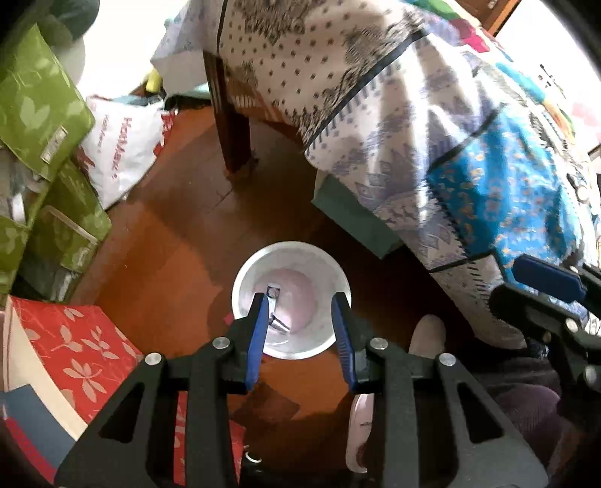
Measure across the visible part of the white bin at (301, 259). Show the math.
Real size ≈ 18.5 cm
Edge pixels: (254, 253), (332, 344)
Size in pixels = √((332 − 254)² + (344 − 253)²) = 120 px
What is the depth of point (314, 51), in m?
0.165
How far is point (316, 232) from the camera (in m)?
0.580
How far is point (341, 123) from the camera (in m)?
0.178
